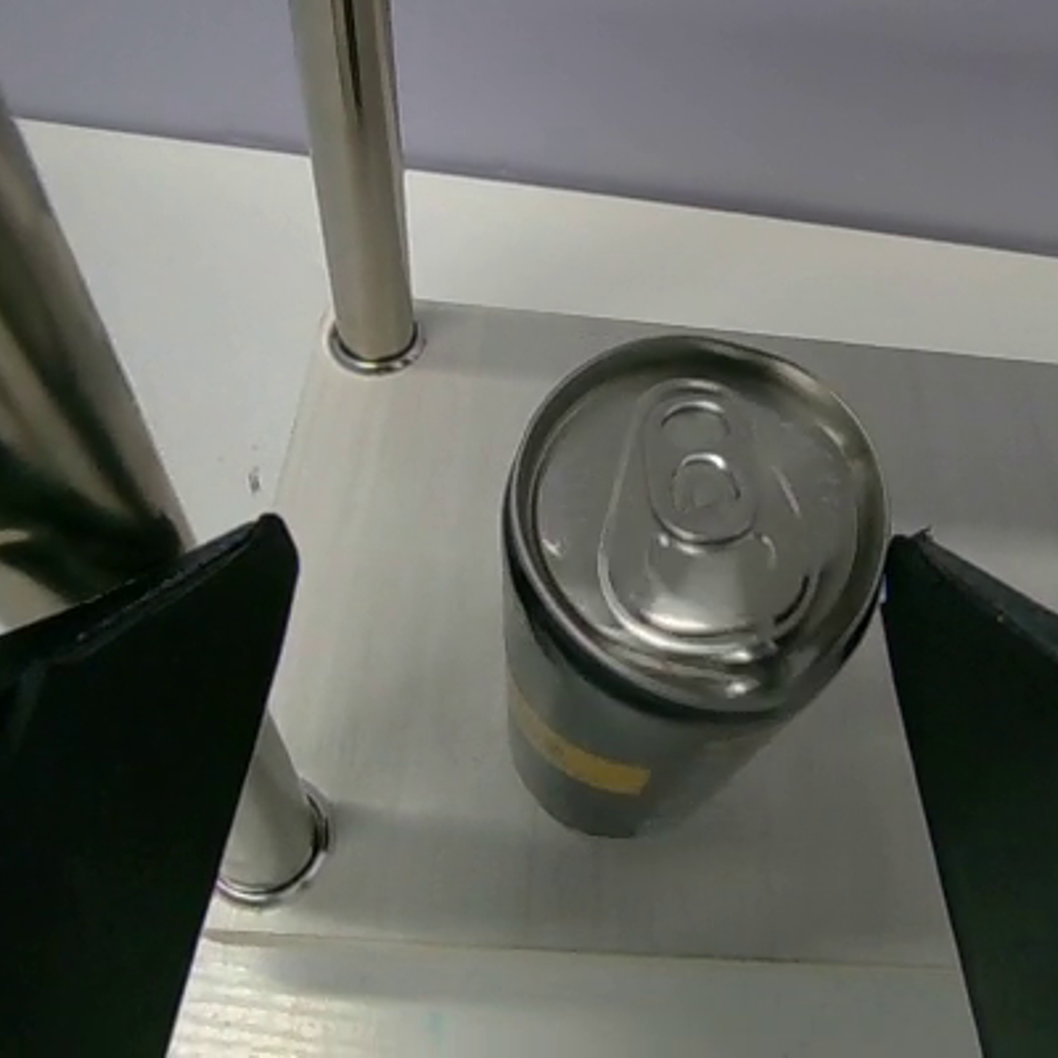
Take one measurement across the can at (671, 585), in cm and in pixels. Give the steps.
Real size ≈ 5.1 cm
Edges: (506, 585), (879, 585)
Size in pixels = 879 − 506 = 373 px
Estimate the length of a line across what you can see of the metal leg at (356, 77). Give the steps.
Real size ≈ 2.1 cm
Edges: (303, 82), (392, 74)
Size in pixels = √((392 − 303)² + (82 − 74)²) = 89 px
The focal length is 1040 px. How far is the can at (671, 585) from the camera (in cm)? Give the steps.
Distance = focal length × real size / size in pixels = 1040 × 5.1 / 373 = 14.2 cm
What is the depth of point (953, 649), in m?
0.118
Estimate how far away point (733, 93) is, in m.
0.443
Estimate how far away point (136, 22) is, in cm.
43.1
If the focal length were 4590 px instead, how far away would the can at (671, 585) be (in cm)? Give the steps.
Distance = focal length × real size / size in pixels = 4590 × 5.1 / 373 = 62.8 cm
